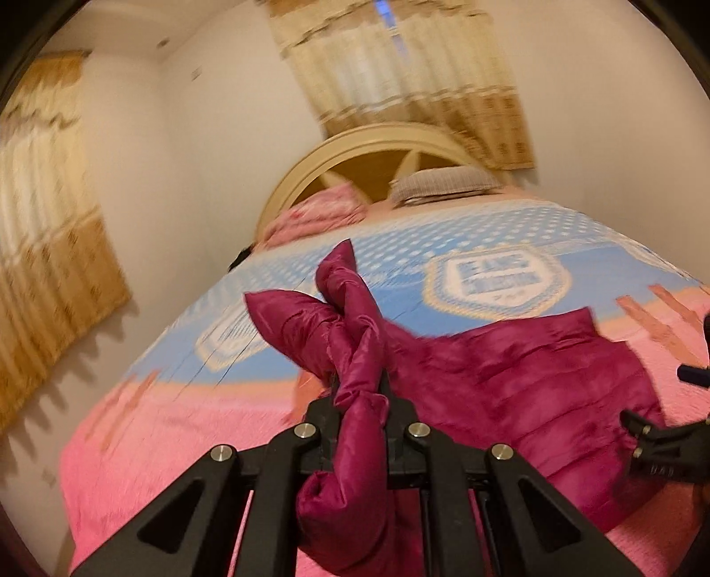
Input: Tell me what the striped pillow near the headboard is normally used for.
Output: It is used to rest the head on while sleeping.
Input: what is distance between the point at (482, 207) and the striped pillow @ (443, 183)
Output: approximately 36.9 centimeters
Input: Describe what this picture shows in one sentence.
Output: A black gripper holds part of a magenta puffy garment over a bed with a pink and blue cover, in a room with cream and gold curtains.
Input: Depth order question: does the pink folded blanket @ (320, 212) come after the point at (482, 207) going away from the camera?
Output: yes
